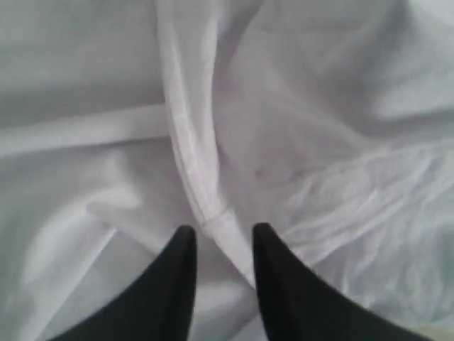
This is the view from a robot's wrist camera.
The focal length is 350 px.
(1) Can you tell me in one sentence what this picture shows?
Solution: Two blurry black gripper fingers reach in from the bottom edge over rumpled, pale greyish-white cloth with folds running across it.
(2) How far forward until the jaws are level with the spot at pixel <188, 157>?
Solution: 9.8 cm more.
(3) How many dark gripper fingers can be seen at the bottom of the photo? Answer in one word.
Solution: Two
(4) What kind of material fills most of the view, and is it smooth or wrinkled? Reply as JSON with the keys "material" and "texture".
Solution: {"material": "fabric", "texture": "wrinkled"}
